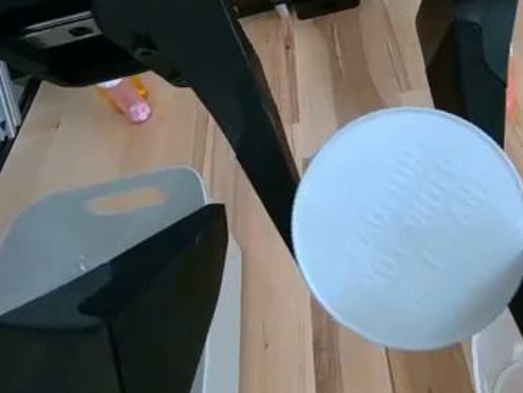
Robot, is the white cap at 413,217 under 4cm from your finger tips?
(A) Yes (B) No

A

